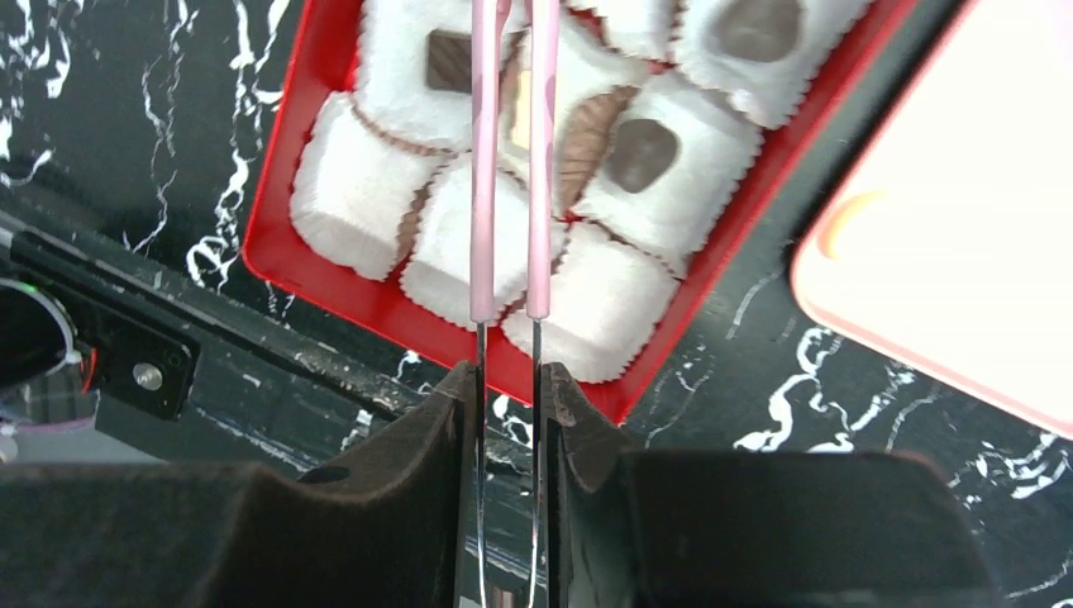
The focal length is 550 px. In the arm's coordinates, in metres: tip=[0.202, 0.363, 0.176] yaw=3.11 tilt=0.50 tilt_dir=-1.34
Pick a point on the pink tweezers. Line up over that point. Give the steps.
Pink tweezers: pixel (538, 303)
Where the gripper would land: (558, 238)
Error right in the picture ≈ 0.007 m (as if seen from straight overhead; perspective puts the point's pixel left of the landing spot)
Error up in the picture ≈ 0.020 m (as if seen from straight overhead; perspective puts the point's pixel below the landing spot)
Picture right, in the arm's axes = (cos(yaw), sin(yaw)) = (cos(3.11), sin(3.11)) = (-1.000, 0.032)
Picture up, in the arm's axes = (-sin(yaw), cos(yaw)) = (-0.032, -1.000)
Move = error right · picture right + error up · picture up = 0.007 · (-1.000, 0.032) + 0.020 · (-0.032, -1.000) = (-0.008, -0.020) m
Goal = tip + move = (0.202, 0.363) + (-0.008, -0.020) = (0.194, 0.343) m
Length of the move = √((-0.008)² + (-0.020)²) = 0.022 m
Already lined up (within 0.02 m)? 0.022 ≥ 0.02, so no
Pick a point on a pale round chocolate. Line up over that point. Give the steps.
Pale round chocolate: pixel (754, 32)
Where the gripper would land: (558, 238)
Error right in the picture ≈ 0.082 m
Error up in the picture ≈ 0.095 m
Picture right, in the arm's axes = (cos(yaw), sin(yaw)) = (cos(3.11), sin(3.11)) = (-1.000, 0.032)
Picture up, in the arm's axes = (-sin(yaw), cos(yaw)) = (-0.032, -1.000)
Move = error right · picture right + error up · picture up = 0.082 · (-1.000, 0.032) + 0.095 · (-0.032, -1.000) = (-0.085, -0.092) m
Goal = tip + move = (0.202, 0.363) + (-0.085, -0.092) = (0.117, 0.271) m
Length of the move = √((-0.085)² + (-0.092)²) = 0.125 m
Already lined up (within 0.02 m)? 0.125 ≥ 0.02, so no
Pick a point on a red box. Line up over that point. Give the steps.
Red box: pixel (370, 303)
Where the gripper would land: (558, 238)
Error right in the picture ≈ -0.094 m
Error up in the picture ≈ -0.030 m
Picture right, in the arm's axes = (cos(yaw), sin(yaw)) = (cos(3.11), sin(3.11)) = (-1.000, 0.032)
Picture up, in the arm's axes = (-sin(yaw), cos(yaw)) = (-0.032, -1.000)
Move = error right · picture right + error up · picture up = -0.094 · (-1.000, 0.032) + (-0.030) · (-0.032, -1.000) = (0.095, 0.027) m
Goal = tip + move = (0.202, 0.363) + (0.095, 0.027) = (0.297, 0.390) m
Length of the move = √(0.095² + 0.027²) = 0.099 m
Already lined up (within 0.02 m)? 0.099 ≥ 0.02, so no
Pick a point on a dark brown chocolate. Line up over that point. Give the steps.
Dark brown chocolate: pixel (448, 63)
Where the gripper would land: (558, 238)
Error right in the picture ≈ -0.053 m
Error up in the picture ≈ 0.083 m
Picture right, in the arm's axes = (cos(yaw), sin(yaw)) = (cos(3.11), sin(3.11)) = (-1.000, 0.032)
Picture up, in the arm's axes = (-sin(yaw), cos(yaw)) = (-0.032, -1.000)
Move = error right · picture right + error up · picture up = -0.053 · (-1.000, 0.032) + 0.083 · (-0.032, -1.000) = (0.050, -0.085) m
Goal = tip + move = (0.202, 0.363) + (0.050, -0.085) = (0.252, 0.278) m
Length of the move = √(0.050² + (-0.085)²) = 0.099 m
Already lined up (within 0.02 m)? 0.099 ≥ 0.02, so no
